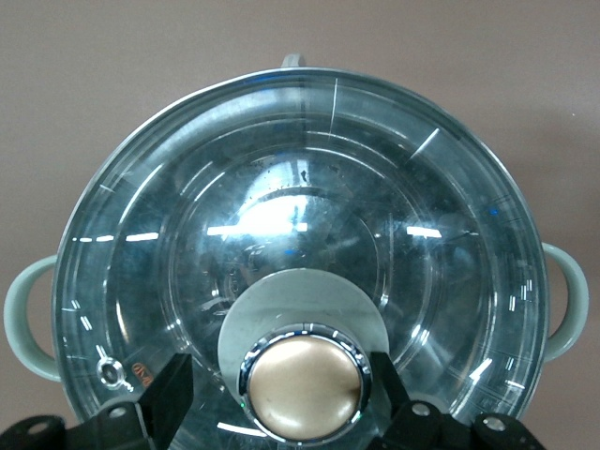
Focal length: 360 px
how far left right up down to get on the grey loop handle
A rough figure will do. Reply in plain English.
To face the grey loop handle head-on, the hand should translate 14 cm left and 1 cm up.
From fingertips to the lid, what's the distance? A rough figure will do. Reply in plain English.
The distance from the fingertips to the lid is 8 cm.
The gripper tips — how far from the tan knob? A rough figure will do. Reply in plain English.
The tan knob lies roughly 4 cm from the fingertips.
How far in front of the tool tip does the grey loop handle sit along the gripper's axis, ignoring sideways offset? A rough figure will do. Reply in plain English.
The axial distance from the jaws to the grey loop handle is 3 cm.
